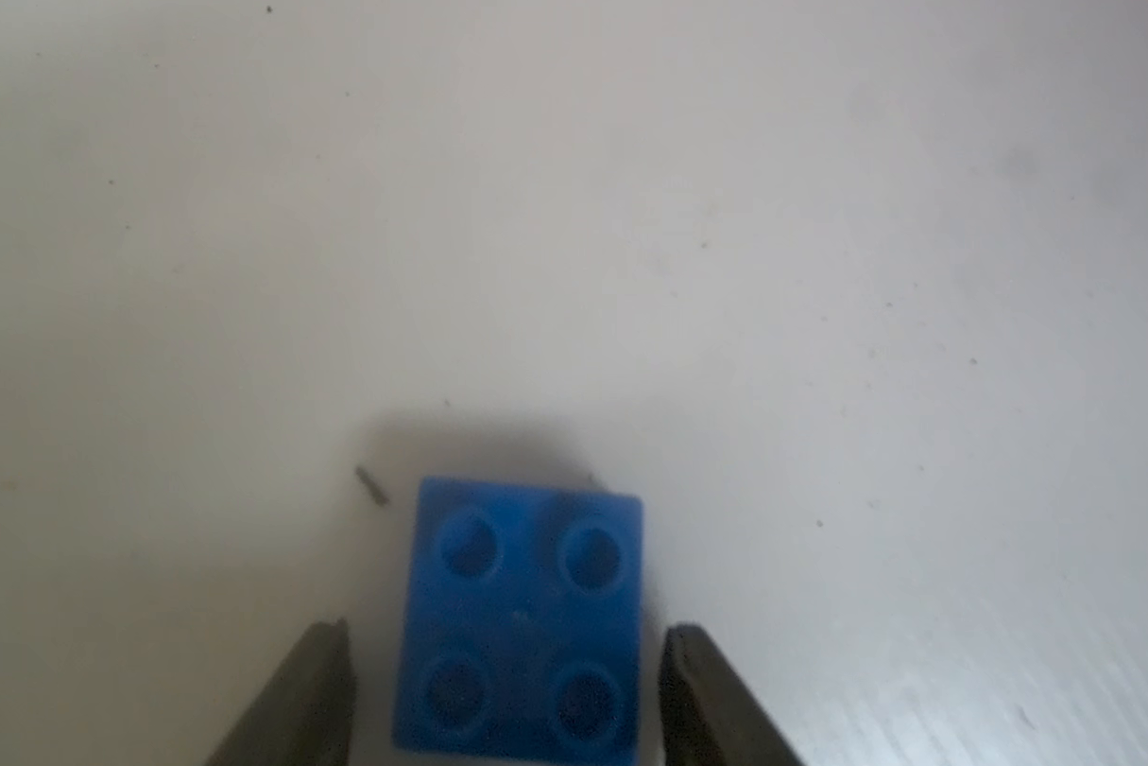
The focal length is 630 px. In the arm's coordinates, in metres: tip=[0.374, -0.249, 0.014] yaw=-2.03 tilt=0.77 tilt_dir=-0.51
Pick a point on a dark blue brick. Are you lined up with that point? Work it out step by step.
Dark blue brick: pixel (526, 559)
Going straight down, the gripper lands at: (508, 658)
Error right in the picture ≈ 0.002 m
Error up in the picture ≈ 0.013 m
Picture right, in the arm's axes = (cos(yaw), sin(yaw)) = (cos(-2.03), sin(-2.03)) = (-0.443, -0.896)
Picture up, in the arm's axes = (-sin(yaw), cos(yaw)) = (0.896, -0.443)
Move = error right × picture right + error up × picture up = 0.002 × (-0.443, -0.896) + 0.013 × (0.896, -0.443) = (0.011, -0.008) m
New position = tip + move = (0.374, -0.249) + (0.011, -0.008) = (0.385, -0.257) m
Distance to move = √(0.011² + (-0.008)²) = 0.014 m
Lined up (within 0.02 m)? 0.014 < 0.02, so yes
